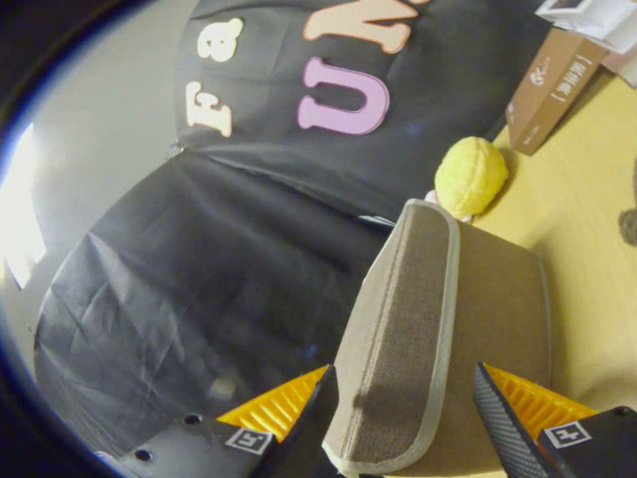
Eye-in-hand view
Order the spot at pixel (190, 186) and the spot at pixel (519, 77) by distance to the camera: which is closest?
It looks like the spot at pixel (519, 77) is nearer.
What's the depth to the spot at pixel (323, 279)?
About 0.867 meters from the camera.
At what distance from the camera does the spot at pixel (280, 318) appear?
Looks like 0.776 meters.
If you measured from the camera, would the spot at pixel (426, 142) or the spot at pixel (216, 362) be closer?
That's the spot at pixel (216, 362).
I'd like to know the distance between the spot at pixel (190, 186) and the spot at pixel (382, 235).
Close to 0.870 meters.
